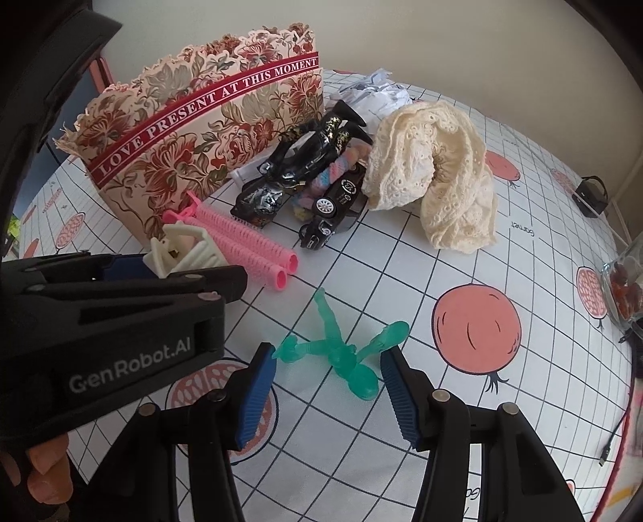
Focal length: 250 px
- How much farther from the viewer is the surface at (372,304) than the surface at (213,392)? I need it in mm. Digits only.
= 67
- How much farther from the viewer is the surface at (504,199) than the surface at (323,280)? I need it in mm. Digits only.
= 39
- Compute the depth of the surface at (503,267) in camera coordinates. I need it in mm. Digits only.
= 150
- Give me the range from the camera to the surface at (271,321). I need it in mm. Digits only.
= 135
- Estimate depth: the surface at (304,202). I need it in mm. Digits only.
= 150
